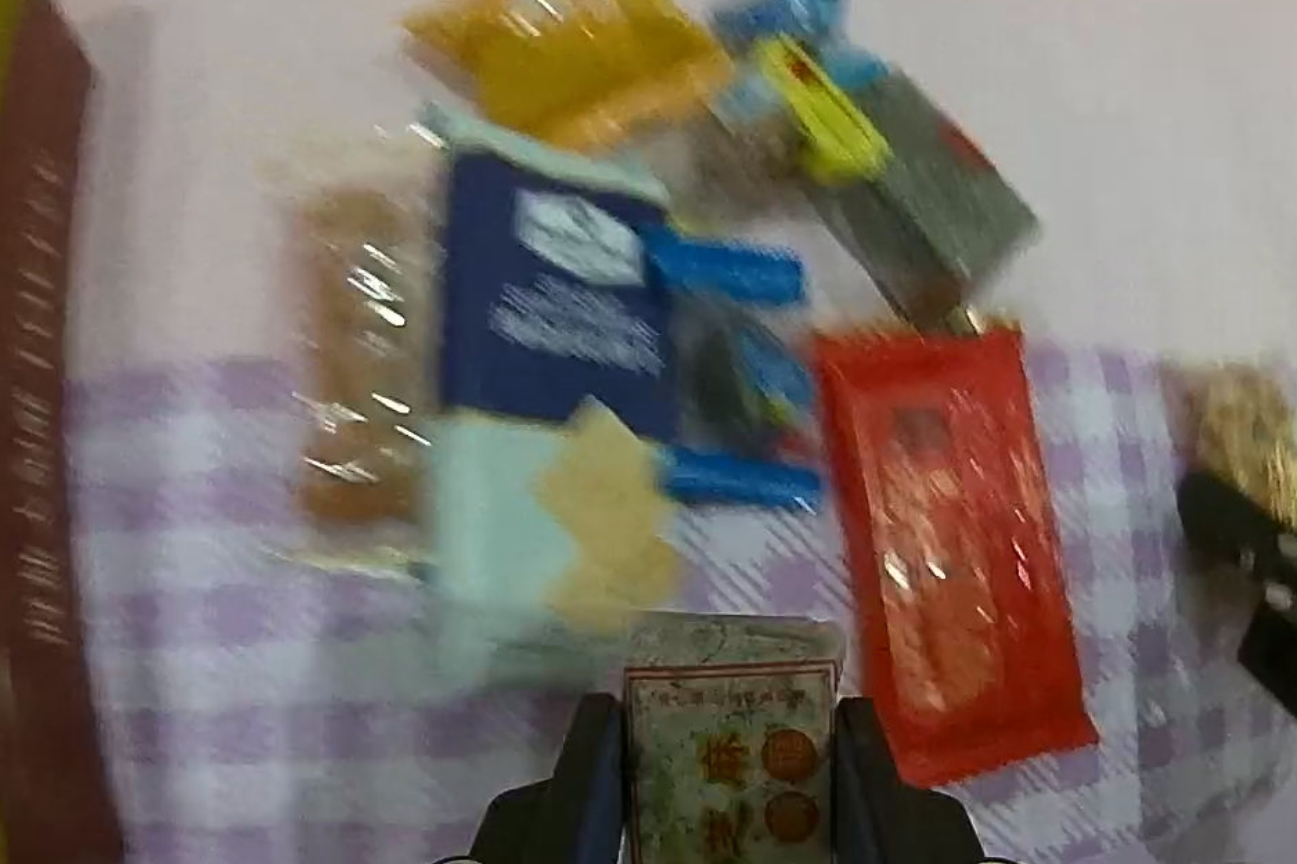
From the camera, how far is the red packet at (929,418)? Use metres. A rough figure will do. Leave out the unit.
0.21
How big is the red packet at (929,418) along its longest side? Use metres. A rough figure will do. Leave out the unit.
0.11
